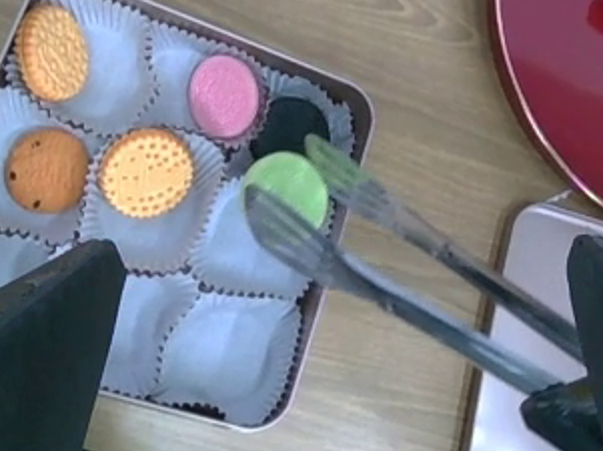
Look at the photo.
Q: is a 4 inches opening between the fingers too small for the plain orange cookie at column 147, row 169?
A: No.
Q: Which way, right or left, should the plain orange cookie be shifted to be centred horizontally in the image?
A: Right.
